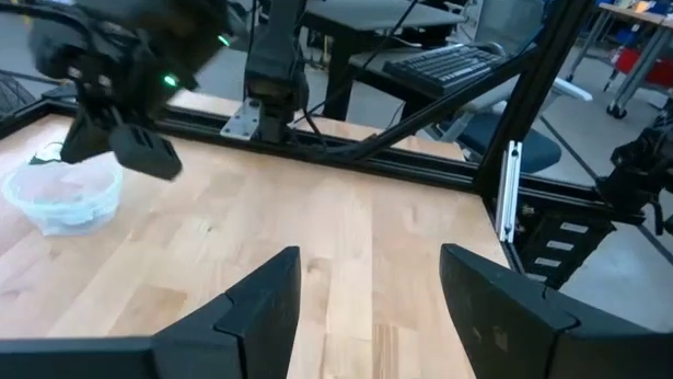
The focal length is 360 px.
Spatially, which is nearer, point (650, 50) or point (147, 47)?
point (147, 47)

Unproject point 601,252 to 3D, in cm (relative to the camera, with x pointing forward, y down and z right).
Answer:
(190.7, 34.2, 144.0)

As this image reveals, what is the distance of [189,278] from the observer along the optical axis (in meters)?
0.363

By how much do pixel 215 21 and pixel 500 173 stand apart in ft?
1.463

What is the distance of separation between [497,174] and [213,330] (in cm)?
56.9

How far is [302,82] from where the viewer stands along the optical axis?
54.4cm

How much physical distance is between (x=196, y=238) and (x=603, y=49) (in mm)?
5900

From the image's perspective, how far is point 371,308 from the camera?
1.217 feet

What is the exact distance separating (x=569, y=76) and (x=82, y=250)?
5544 millimetres

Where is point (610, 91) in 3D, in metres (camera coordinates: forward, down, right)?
(4.318, -1.199, 3.348)

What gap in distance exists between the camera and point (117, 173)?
40.3cm

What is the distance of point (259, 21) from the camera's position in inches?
19.39

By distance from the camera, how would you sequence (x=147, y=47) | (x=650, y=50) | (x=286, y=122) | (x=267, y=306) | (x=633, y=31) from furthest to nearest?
(x=633, y=31) > (x=650, y=50) > (x=286, y=122) > (x=147, y=47) > (x=267, y=306)

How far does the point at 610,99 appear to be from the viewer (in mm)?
4084

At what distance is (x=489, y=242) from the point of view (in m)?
0.493

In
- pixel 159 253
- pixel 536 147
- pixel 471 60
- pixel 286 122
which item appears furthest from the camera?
pixel 536 147

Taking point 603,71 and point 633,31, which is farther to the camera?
point 603,71

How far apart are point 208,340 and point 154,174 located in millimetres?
277

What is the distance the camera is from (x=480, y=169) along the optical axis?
22.40 inches

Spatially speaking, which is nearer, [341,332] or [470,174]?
[341,332]

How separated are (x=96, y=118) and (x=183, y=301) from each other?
0.181m

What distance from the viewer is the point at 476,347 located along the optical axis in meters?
0.084

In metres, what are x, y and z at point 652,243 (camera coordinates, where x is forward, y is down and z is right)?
(2.043, 0.316, 1.842)
